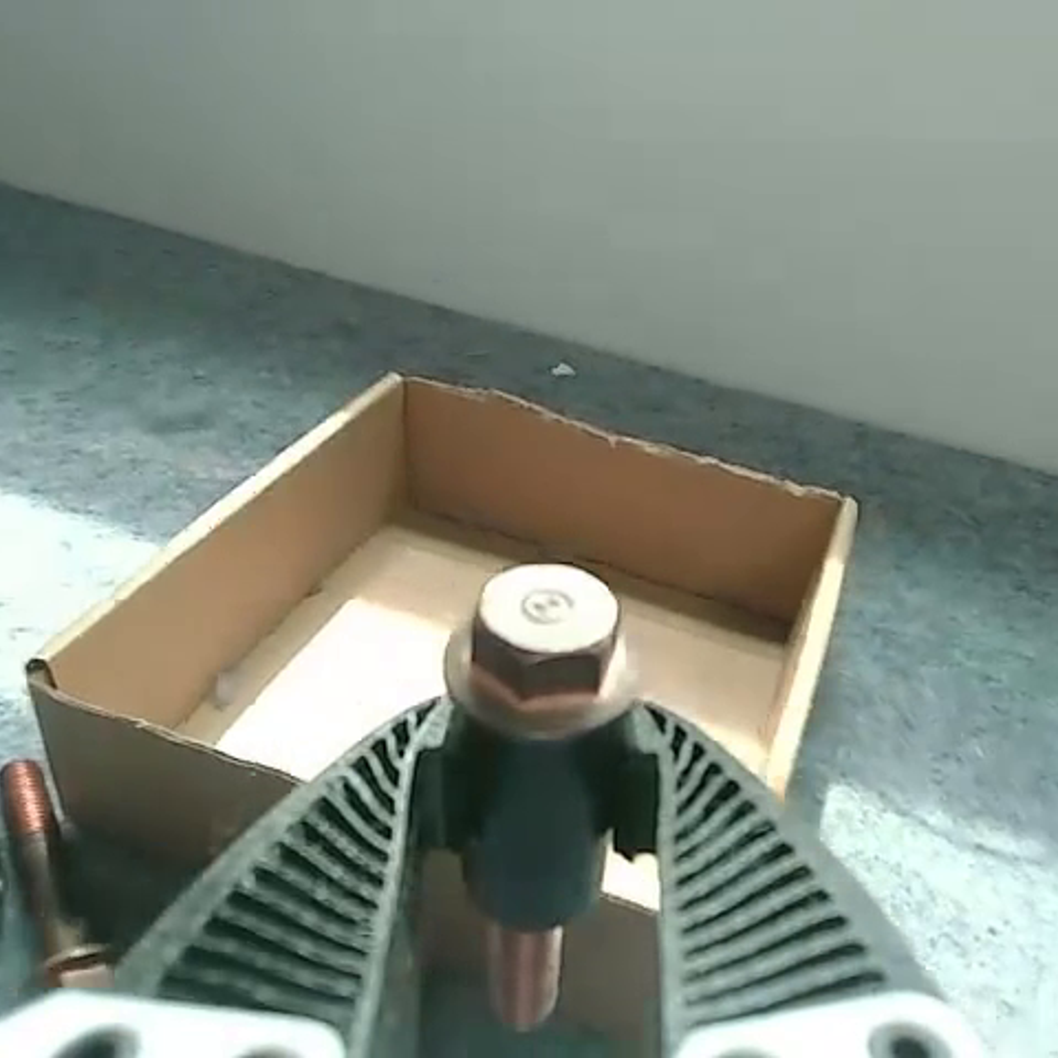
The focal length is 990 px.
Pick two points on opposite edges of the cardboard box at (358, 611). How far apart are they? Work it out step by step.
Physical size ≈ 19.1 cm
Edge pixels: (43, 650), (846, 553)
Size in the image = √((846 − 43)² + (650 − 553)²) = 809 px
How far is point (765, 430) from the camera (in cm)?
43.1
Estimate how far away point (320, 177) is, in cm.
47.9
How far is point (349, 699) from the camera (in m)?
0.27
